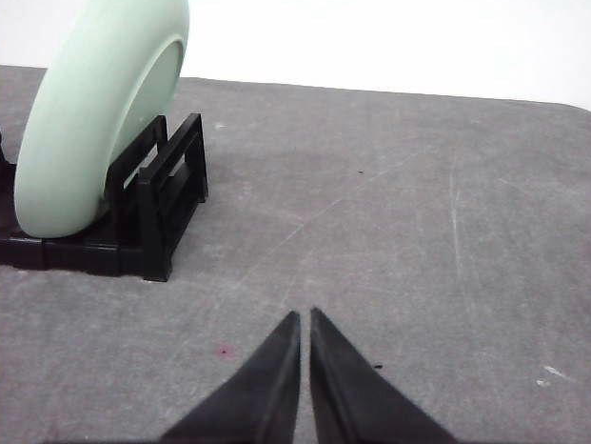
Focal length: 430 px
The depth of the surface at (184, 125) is 0.335 meters.
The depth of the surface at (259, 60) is 0.677 meters.
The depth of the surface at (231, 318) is 0.273 meters.
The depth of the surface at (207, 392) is 0.230 meters.
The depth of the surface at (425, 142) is 0.525 meters.
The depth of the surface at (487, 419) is 0.223 meters.
